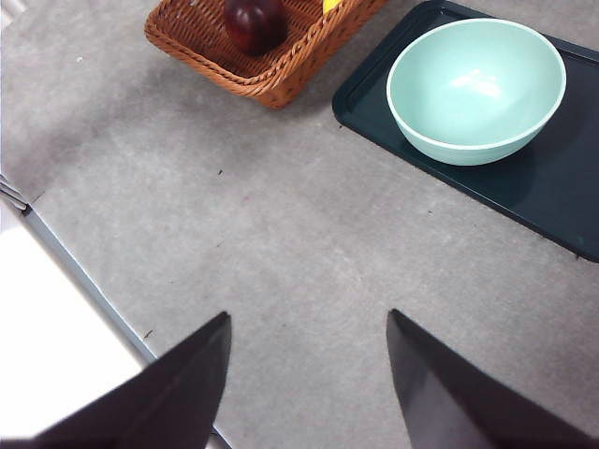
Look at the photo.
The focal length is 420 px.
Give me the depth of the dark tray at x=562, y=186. 311 mm or so.
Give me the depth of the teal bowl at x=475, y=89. 360 mm or so.
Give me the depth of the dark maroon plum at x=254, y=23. 404 mm or so.
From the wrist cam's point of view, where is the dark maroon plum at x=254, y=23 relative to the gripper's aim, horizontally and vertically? It needs 51 mm to the left and 103 mm up.
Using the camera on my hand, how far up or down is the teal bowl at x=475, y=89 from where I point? Target offset 48 mm up.
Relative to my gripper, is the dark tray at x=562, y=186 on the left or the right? Right, judging by the image.
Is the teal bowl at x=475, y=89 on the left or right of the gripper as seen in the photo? The teal bowl at x=475, y=89? right.
